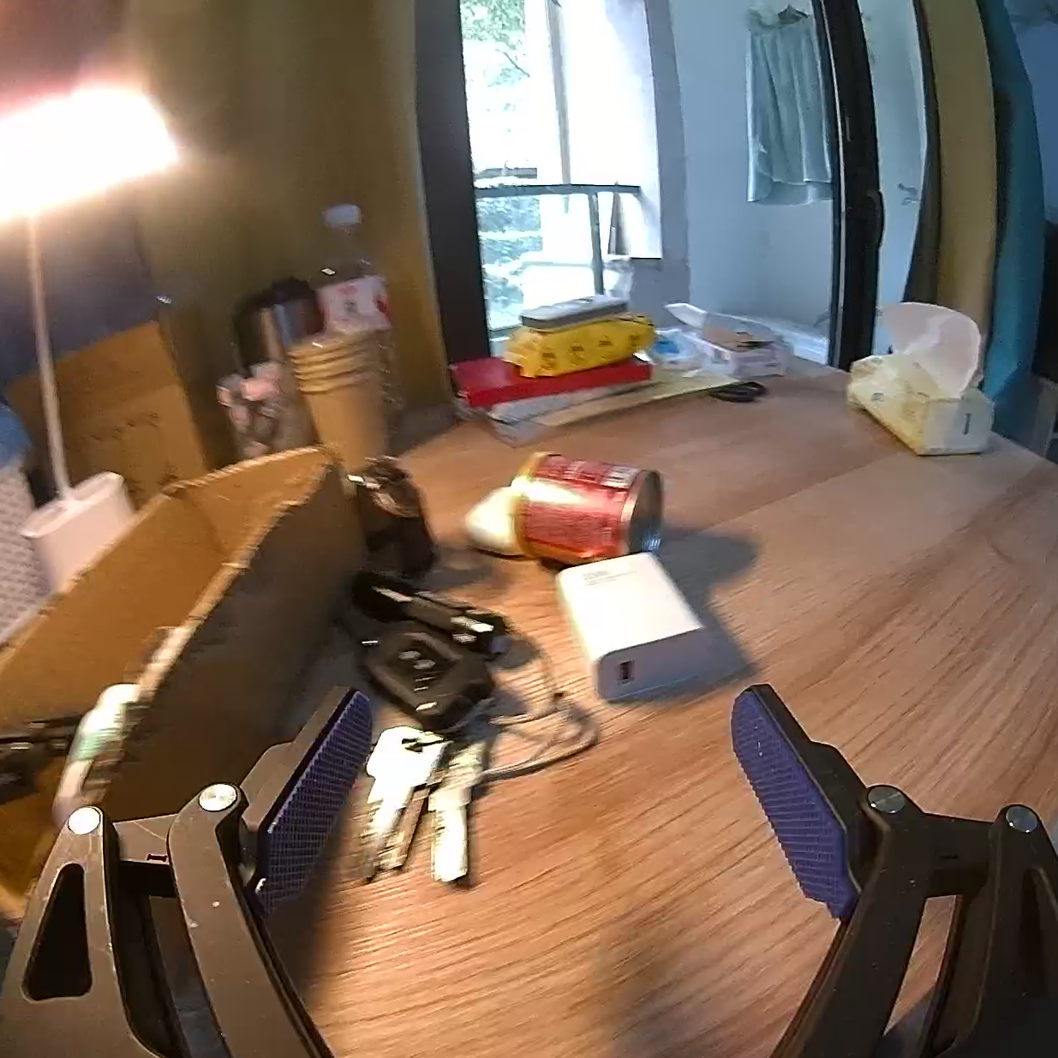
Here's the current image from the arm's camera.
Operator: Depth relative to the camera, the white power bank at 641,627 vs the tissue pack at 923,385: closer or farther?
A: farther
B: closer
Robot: B
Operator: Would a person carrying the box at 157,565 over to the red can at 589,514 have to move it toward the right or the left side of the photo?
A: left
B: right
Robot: B
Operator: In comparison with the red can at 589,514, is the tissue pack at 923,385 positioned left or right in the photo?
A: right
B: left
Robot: A
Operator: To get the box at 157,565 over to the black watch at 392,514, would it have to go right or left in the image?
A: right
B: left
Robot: A
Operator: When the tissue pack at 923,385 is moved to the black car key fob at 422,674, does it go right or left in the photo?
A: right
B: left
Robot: B
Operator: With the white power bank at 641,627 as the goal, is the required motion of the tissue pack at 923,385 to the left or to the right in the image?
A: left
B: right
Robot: A
